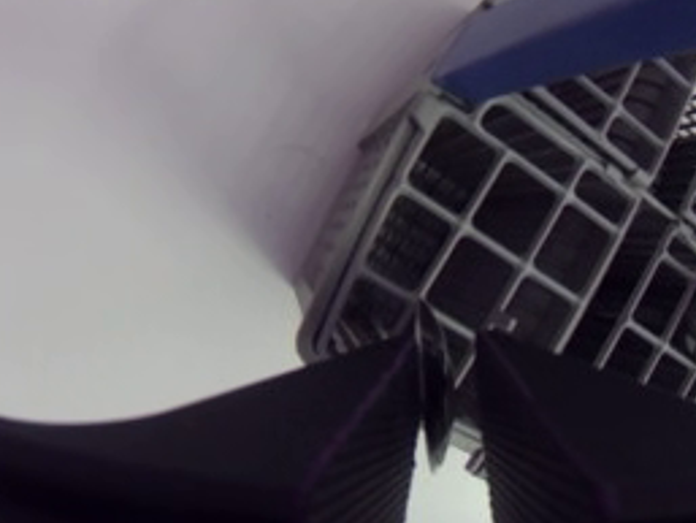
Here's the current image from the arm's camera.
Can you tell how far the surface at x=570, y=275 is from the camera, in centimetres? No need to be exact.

13 cm.

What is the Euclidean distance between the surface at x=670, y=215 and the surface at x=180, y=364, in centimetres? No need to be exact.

19 cm.

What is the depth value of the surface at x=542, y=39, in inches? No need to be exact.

3 in.

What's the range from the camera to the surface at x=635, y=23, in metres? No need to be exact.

0.07 m.

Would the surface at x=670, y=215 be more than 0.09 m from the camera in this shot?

Yep.

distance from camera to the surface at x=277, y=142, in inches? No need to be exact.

9 in.

